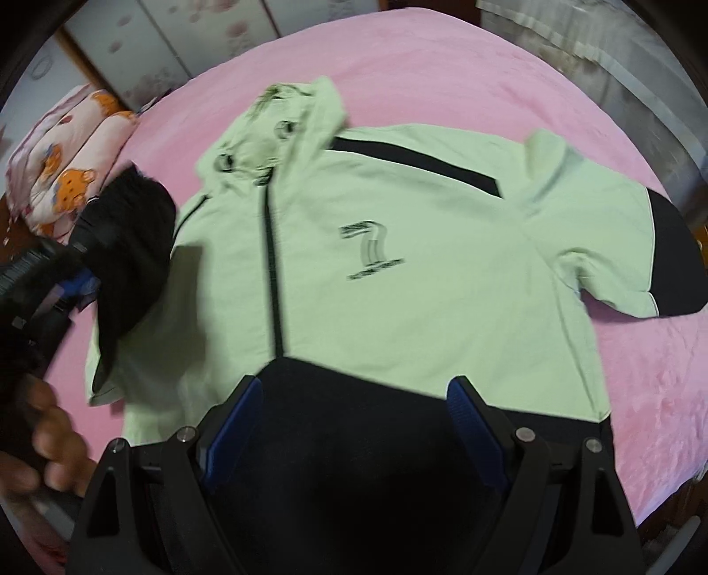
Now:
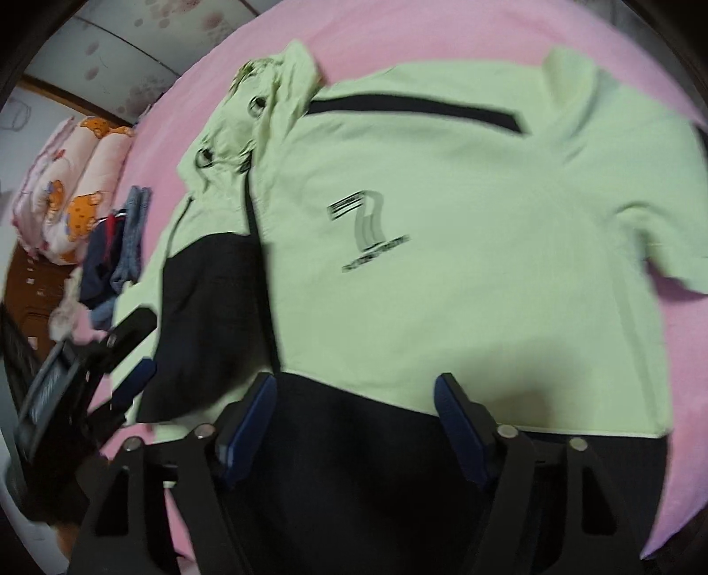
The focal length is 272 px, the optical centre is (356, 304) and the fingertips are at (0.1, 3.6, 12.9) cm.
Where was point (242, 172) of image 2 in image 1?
[260, 184]
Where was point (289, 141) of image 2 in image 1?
[312, 168]
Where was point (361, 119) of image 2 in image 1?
[376, 163]
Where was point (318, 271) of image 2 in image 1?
[326, 277]
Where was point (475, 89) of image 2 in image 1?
[468, 156]
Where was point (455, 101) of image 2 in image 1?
[452, 163]
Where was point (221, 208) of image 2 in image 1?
[239, 212]
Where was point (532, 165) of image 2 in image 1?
[502, 218]
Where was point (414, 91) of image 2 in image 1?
[421, 149]
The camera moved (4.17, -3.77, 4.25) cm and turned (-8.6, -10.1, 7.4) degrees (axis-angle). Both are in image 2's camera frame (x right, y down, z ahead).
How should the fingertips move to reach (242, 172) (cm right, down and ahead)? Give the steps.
Same point in image 1: (260, 184)
Lens distortion: too large to triangulate
Depth ≈ 26.6 cm
Right of the camera ≈ -13.1 cm
Down from the camera ≈ -15.2 cm
Offset = (right, down, depth) - fingertips = (-13.1, -15.2, 26.6) - (0.1, 3.6, 12.9) = (-13.2, -18.8, 13.7) cm
Would the fingertips close on that exact spot? no
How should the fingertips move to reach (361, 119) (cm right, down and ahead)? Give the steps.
Same point in image 1: (376, 163)
Lens distortion: noticeable, but triangulation still works here
Without the rotation = (376, 163) rotated by (8.6, 10.1, -7.4) degrees = (406, 97)
Parallax in x = 406 - 361 = 45 px
Pixels from centre = 406 - 356 = 50 px
Depth = (focal length · move right - pixels from centre · move ahead) / parallax = (272 · 4.17 - 50 · 4.25) / 45 = (1134.24 - 212.5) / 45 = 921.74 / 45 = 20.5 cm
Right of the camera ≈ 0.5 cm
Down from the camera ≈ -16.9 cm
Offset = (right, down, depth) - fingertips = (0.5, -16.9, 20.5) - (0.1, 3.6, 12.9) = (0.4, -20.5, 7.6) cm
Would the fingertips close on that exact spot? no
